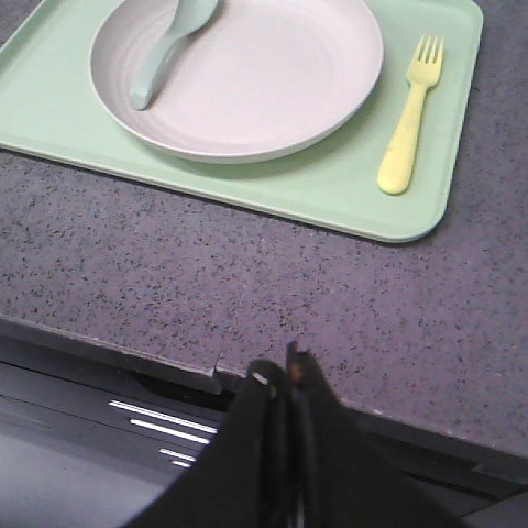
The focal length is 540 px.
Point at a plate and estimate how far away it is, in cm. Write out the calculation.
Position in the image: (278, 72)
Edges: (92, 81), (375, 81)
Span in the image = 375 − 92 = 283 px
Physical span ≈ 21.0 cm
Distance from the camera = focal length × physical span / span in the image = 540 × 21.0 / 283 = 40.1 cm
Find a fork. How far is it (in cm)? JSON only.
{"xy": [425, 66], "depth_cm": 43.7}
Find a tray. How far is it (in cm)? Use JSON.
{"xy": [31, 103], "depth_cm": 43.6}
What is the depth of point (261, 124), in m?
0.41
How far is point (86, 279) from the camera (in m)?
0.35
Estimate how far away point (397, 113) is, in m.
0.42
